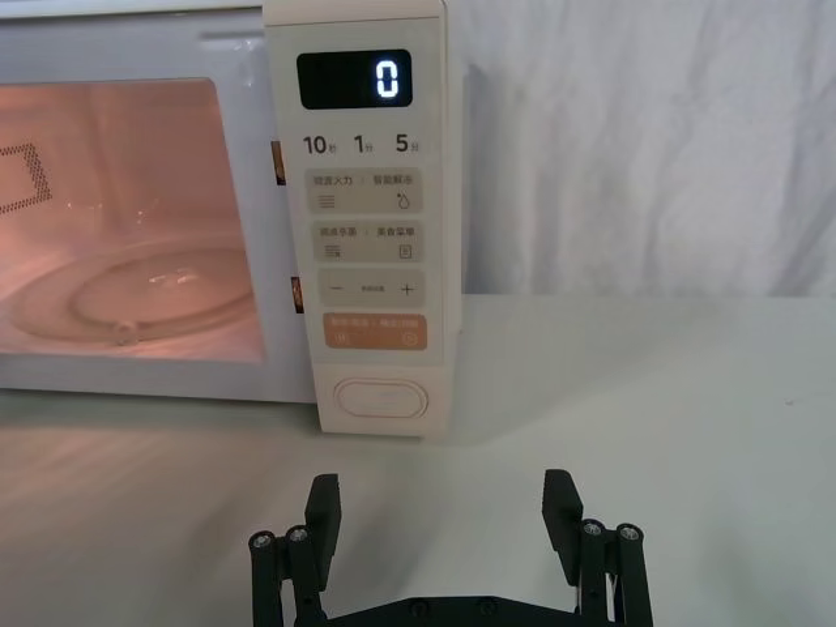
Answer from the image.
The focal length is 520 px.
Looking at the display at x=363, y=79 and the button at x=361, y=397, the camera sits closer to the display.
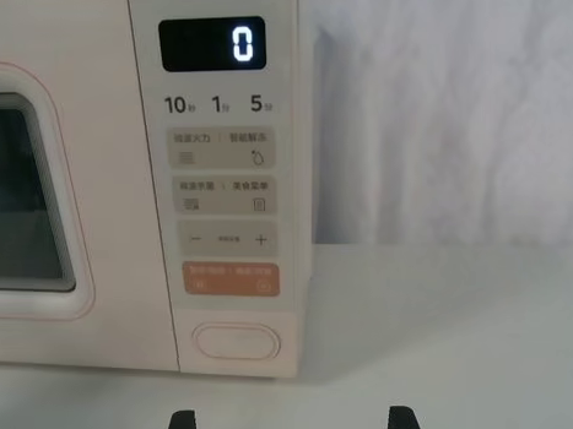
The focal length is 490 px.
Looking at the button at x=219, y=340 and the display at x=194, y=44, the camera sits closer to the display.
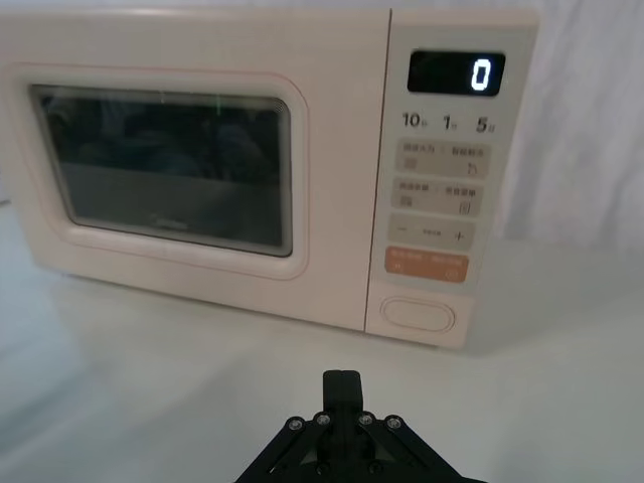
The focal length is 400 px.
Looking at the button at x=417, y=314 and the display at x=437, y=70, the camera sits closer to the display.
